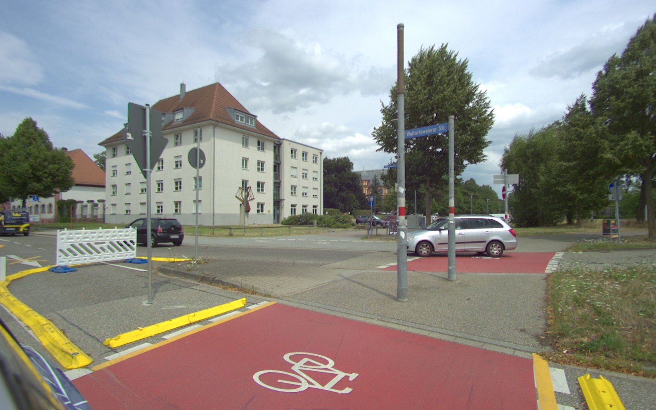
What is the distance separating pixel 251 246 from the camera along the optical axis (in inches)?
675

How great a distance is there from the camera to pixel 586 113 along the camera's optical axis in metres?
19.5

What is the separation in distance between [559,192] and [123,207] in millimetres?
52225

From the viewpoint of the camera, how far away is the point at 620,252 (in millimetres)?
13787

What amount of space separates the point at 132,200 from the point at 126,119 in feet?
155

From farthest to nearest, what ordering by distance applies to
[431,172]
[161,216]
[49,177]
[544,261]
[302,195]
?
[302,195]
[161,216]
[49,177]
[431,172]
[544,261]

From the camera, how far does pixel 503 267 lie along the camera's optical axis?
963 centimetres

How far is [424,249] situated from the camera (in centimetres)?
1242

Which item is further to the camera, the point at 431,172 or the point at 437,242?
the point at 431,172

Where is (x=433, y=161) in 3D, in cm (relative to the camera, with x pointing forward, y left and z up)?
(2220, -717, 266)

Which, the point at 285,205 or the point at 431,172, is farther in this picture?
the point at 285,205

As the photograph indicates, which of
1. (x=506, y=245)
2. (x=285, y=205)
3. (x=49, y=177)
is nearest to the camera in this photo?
(x=506, y=245)

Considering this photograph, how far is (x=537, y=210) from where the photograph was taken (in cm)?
3623

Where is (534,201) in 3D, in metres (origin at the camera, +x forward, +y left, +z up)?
(36.80, -22.86, 0.26)

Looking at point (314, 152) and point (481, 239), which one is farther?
point (314, 152)

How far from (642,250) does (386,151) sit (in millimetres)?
13365

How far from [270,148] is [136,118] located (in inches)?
1646

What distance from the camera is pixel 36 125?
3552 cm

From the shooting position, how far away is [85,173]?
6520 centimetres

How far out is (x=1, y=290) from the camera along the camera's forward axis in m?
6.58

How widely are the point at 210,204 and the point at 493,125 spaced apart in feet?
96.0

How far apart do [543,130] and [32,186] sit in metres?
52.2

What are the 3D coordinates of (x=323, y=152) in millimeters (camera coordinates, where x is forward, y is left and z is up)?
(58429, -43, 8475)
